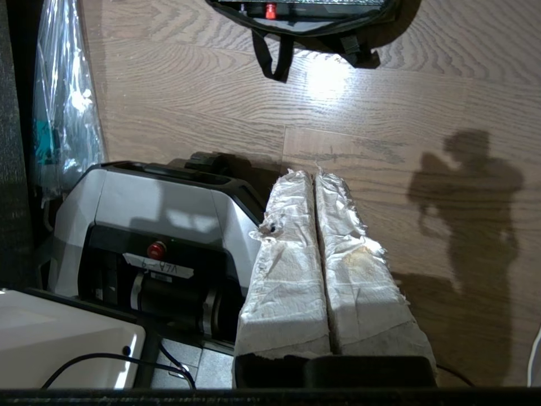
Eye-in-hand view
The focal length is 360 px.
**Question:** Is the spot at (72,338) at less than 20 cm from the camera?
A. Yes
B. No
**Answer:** B.

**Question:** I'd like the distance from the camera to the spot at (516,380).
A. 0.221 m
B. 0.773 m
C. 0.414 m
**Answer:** B.

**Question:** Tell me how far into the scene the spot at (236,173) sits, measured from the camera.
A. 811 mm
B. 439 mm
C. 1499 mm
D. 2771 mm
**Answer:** A.

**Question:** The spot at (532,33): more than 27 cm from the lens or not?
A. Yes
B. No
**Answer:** A.

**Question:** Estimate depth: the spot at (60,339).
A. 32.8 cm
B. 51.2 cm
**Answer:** A.

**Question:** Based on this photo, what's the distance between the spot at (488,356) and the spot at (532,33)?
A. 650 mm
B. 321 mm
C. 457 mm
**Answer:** A.

